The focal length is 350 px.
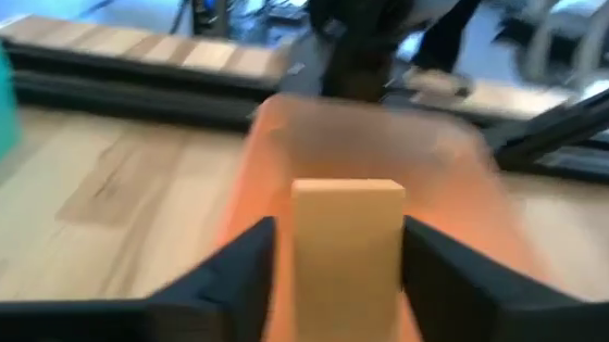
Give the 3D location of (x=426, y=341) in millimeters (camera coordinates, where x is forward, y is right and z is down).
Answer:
(85, 29, 41)

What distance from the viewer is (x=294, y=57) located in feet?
1.209

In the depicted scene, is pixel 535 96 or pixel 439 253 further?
pixel 535 96

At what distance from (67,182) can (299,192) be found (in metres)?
0.210

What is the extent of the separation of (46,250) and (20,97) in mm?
169

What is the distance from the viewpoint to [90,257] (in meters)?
0.192

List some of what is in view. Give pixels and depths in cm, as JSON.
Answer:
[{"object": "orange block", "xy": [349, 258], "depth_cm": 9.3}]

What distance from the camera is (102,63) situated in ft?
1.036

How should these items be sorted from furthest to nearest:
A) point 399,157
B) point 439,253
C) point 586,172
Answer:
point 586,172 → point 399,157 → point 439,253

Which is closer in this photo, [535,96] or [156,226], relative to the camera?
[156,226]

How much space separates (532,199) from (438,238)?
0.237m

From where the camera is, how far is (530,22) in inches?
60.06

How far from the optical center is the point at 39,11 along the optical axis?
242.2 centimetres

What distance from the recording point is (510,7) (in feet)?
5.297

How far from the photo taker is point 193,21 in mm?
2069

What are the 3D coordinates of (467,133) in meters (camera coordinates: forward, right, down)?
(0.210, 0.097, -0.023)

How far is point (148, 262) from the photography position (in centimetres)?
19.5

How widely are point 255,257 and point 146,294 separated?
0.132 meters
